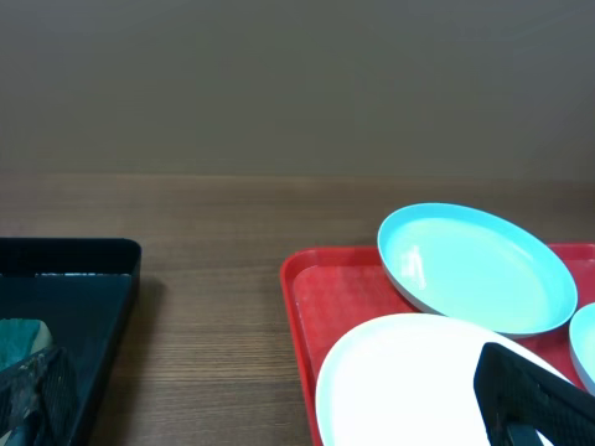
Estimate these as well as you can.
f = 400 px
> The black tray near <58, 280> is on the left or the right of the end effector?
[1] right
[2] left
2
> How far do I need to slide sideways to line up with the white plate near <394, 383>?
[1] left: 8.8 centimeters
[2] right: 8.8 centimeters
2
> Question for the scene: gripper goes 10 centimeters ahead in its facing direction — is the black tray near <58, 280> still beyond it?
[1] Yes
[2] No
1
